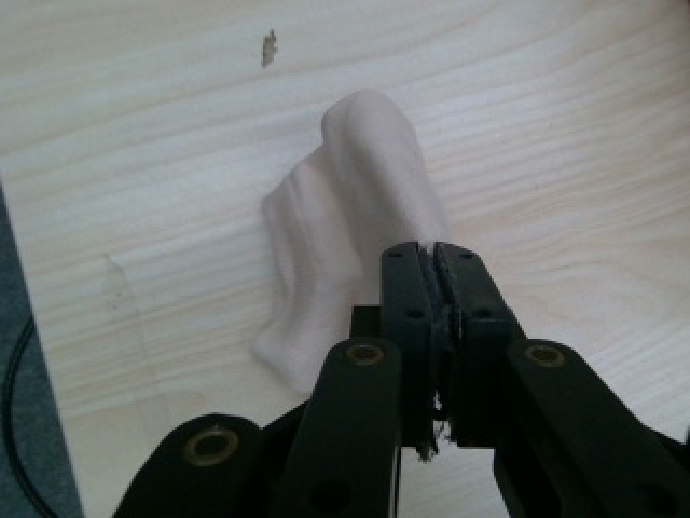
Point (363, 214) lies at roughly 16 centimetres from the camera.
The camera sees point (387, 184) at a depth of 15 centimetres.
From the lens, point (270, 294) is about 18 centimetres away.
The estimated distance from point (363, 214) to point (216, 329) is 7 centimetres.
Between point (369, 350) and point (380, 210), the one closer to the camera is point (369, 350).
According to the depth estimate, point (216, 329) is 18 centimetres from the camera.
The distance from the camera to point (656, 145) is 19 centimetres.
